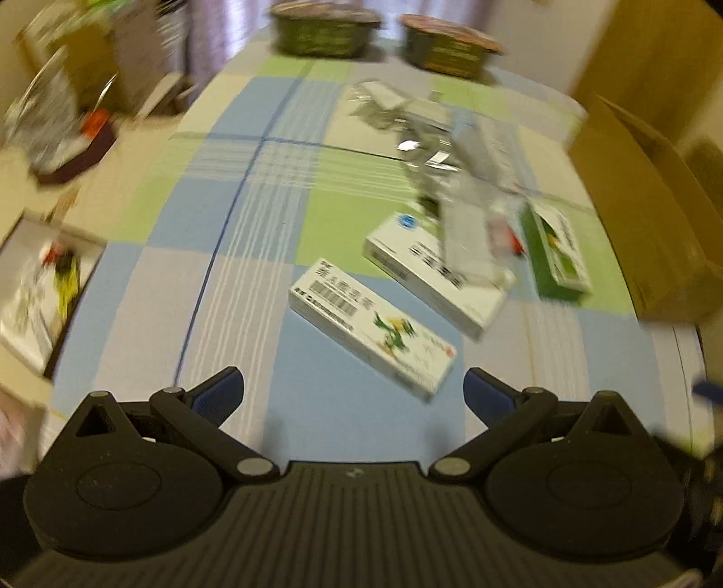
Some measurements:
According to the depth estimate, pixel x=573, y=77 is 0.606 m from the camera.
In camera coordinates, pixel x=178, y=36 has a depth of 0.995 m.
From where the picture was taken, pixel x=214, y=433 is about 0.070 m away.
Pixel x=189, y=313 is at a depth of 0.256 m.
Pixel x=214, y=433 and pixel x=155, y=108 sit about 1.329 m from each other.
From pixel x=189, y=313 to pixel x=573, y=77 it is 0.968 m.
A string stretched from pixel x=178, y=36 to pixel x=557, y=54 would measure 1.453 m.
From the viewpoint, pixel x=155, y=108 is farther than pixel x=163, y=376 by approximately 0.725 m.
